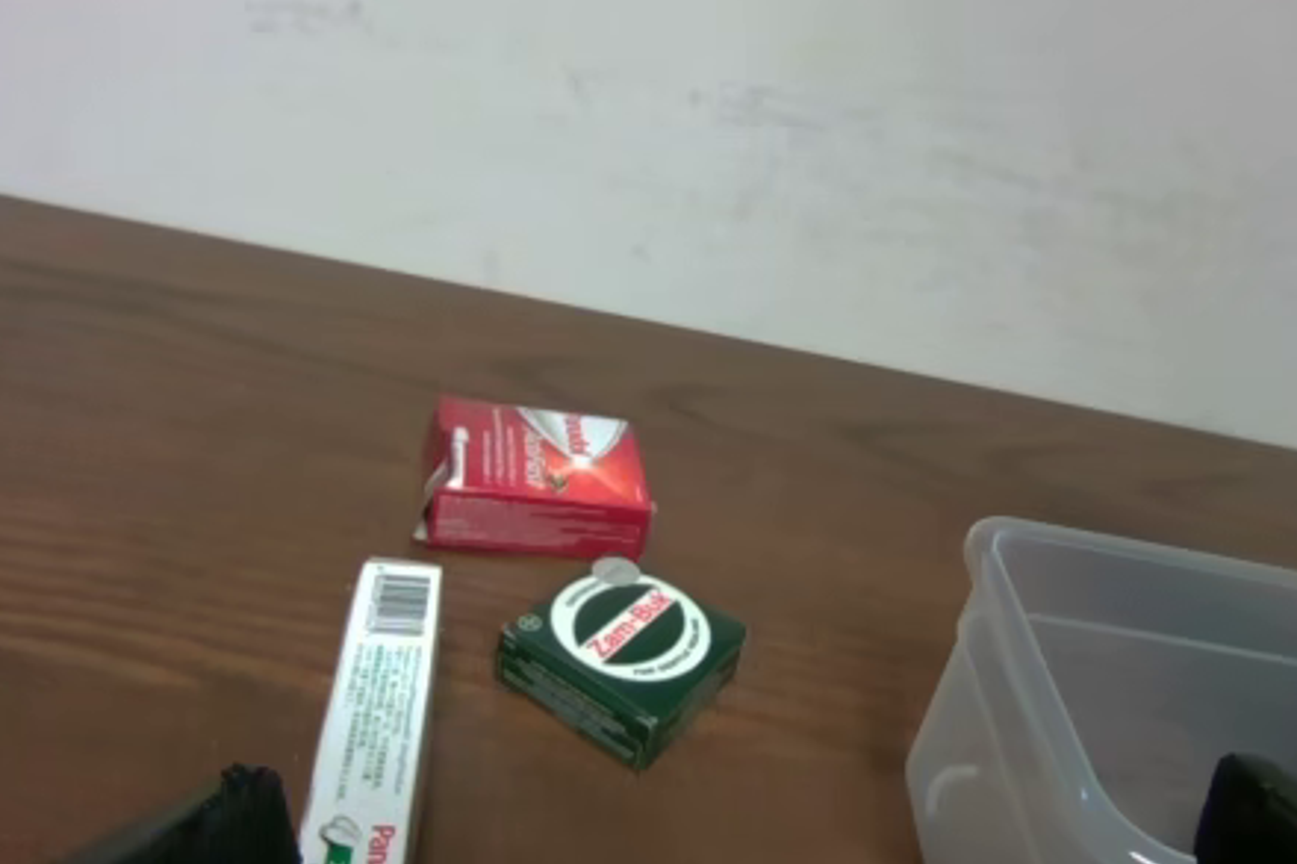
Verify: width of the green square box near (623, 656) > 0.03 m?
yes
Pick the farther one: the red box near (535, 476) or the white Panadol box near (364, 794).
the red box
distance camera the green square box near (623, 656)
~0.320 m
